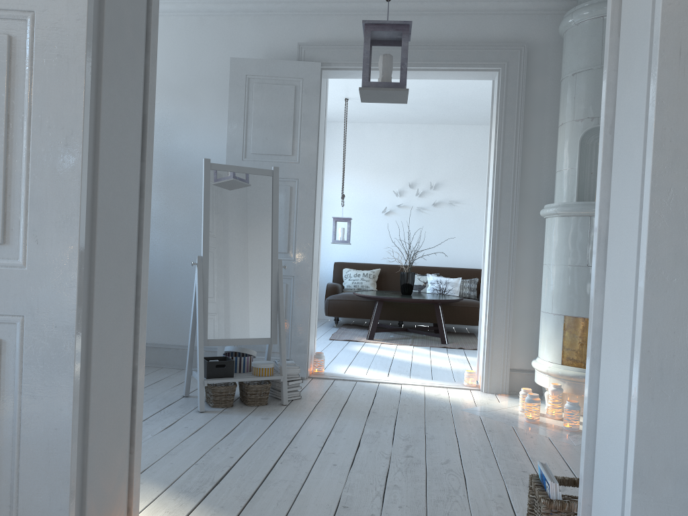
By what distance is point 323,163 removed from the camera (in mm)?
4721

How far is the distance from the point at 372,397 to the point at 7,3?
10.3 ft

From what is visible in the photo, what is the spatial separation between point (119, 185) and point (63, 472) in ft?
2.40

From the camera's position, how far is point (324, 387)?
4231 millimetres

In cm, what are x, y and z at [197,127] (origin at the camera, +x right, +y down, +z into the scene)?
(-113, -109, 459)

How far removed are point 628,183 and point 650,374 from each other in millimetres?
452

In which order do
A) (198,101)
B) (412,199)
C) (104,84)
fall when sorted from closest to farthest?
(104,84), (198,101), (412,199)

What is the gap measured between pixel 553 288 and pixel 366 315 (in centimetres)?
379

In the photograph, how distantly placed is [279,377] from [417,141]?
5.44 metres

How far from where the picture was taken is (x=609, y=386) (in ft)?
4.79

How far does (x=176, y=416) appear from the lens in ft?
10.9

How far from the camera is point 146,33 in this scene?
5.71 ft

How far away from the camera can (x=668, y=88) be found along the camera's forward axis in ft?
4.03

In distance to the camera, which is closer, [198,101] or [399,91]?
[399,91]

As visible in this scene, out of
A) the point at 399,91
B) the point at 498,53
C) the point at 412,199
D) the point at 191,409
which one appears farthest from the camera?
the point at 412,199

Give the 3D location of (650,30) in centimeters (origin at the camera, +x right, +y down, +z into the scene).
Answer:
(68, -53, 131)

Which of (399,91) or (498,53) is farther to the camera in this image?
(498,53)

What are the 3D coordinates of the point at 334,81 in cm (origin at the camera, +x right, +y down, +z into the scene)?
(-11, -203, 646)

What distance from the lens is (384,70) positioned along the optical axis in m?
2.74

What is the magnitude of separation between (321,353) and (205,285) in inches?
53.7

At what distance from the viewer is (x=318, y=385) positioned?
4.27m

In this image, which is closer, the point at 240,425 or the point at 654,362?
the point at 654,362

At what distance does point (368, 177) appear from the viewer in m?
8.41
